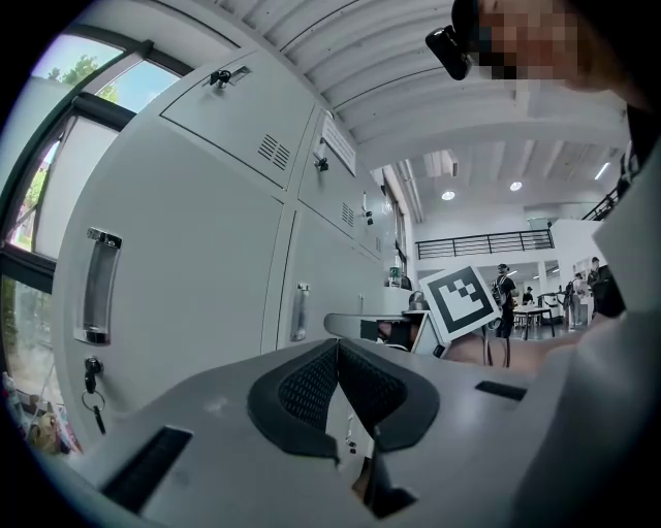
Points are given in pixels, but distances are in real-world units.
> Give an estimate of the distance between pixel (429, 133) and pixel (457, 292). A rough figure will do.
Straight line: 172 cm.
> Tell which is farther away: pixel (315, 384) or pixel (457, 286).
Pixel (457, 286) sits farther back.
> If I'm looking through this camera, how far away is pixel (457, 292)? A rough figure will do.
About 12 cm.
